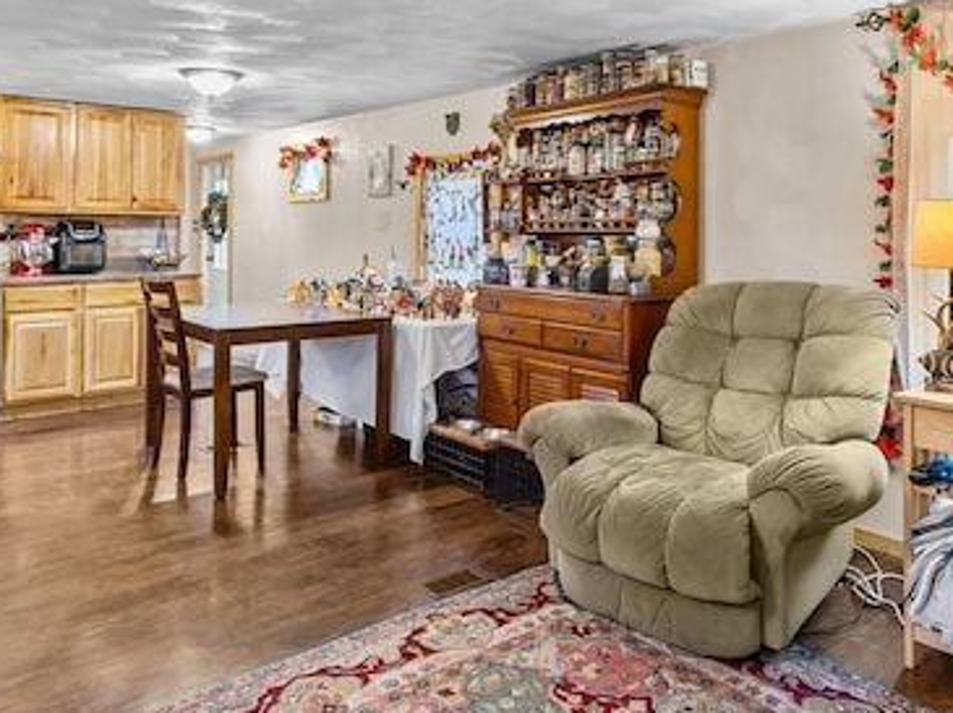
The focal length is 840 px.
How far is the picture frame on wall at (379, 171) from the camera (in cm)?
622.7
